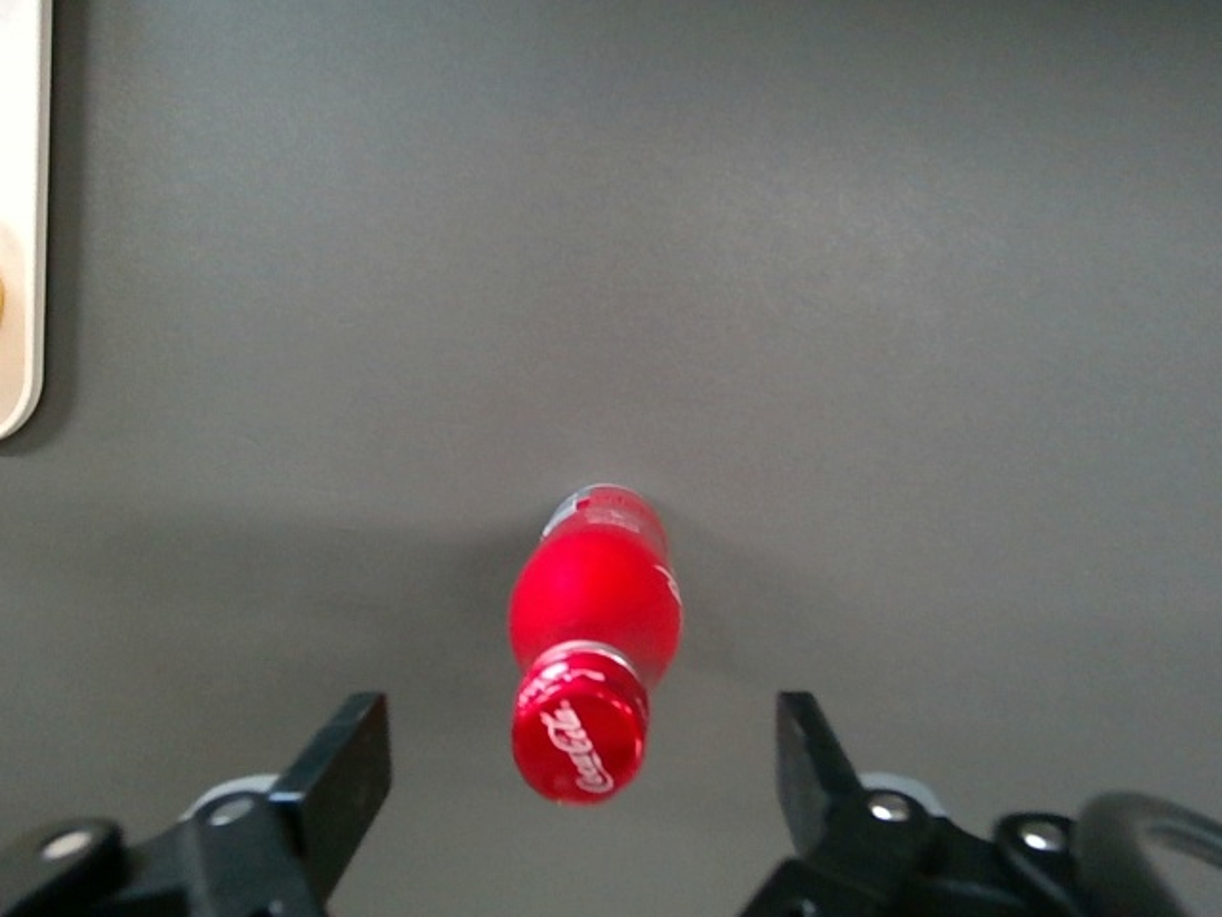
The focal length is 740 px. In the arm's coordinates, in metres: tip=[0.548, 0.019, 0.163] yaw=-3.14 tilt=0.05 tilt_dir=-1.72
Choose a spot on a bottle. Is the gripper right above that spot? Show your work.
Bottle: at (596, 606)
Going straight down, the gripper lands at: (573, 712)
Offset right in the picture: about 0.005 m
Offset up in the picture: about 0.016 m
Picture right, in the arm's axes = (cos(yaw), sin(yaw)) = (cos(-3.14), sin(-3.14)) = (-1.000, -0.002)
Picture up, in the arm's axes = (-sin(yaw), cos(yaw)) = (0.002, -1.000)
Move = offset right * picture right + offset up * picture up = 0.005 * (-1.000, -0.002) + 0.016 * (0.002, -1.000) = (-0.005, -0.016) m
New position = tip + move = (0.548, 0.019) + (-0.005, -0.016) = (0.543, 0.003) m
Distance to move = sqrt((-0.005)^2 + (-0.016)^2) = 0.017 m
Lined up (within 0.02 m)? 0.017 < 0.02, so yes
